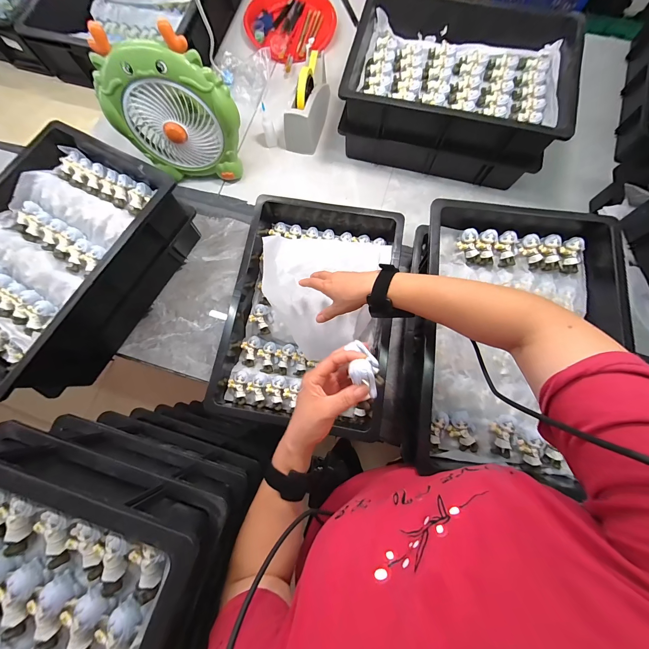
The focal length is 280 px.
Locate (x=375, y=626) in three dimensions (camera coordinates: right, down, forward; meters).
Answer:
(0.034, 0.203, 0.190)

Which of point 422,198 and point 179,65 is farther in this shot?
point 422,198

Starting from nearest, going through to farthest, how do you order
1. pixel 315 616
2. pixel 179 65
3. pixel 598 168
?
pixel 315 616 → pixel 179 65 → pixel 598 168

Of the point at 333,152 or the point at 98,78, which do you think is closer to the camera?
the point at 98,78

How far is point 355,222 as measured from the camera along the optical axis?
624 mm

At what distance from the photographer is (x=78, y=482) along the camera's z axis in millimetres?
337

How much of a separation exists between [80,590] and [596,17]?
6.962ft

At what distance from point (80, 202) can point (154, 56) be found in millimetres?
284

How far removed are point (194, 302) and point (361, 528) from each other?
53.5cm

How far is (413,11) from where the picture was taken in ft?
1.979

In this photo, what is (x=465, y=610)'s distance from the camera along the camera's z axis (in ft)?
0.590

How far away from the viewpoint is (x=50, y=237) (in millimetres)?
518

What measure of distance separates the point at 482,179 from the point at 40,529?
895 mm

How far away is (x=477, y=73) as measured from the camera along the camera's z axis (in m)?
0.599

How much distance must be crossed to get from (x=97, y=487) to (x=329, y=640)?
307 mm

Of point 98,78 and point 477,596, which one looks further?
point 98,78

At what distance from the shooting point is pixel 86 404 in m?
1.330

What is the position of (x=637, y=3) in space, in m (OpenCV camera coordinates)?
(1.099, -1.126, 0.988)

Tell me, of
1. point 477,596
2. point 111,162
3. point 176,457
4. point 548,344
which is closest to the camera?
point 477,596

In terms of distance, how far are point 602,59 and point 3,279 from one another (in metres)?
1.349

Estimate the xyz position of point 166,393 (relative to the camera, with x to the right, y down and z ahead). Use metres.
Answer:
(-0.896, 0.393, 1.596)

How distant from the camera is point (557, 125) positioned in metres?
0.514

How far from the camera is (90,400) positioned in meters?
1.347
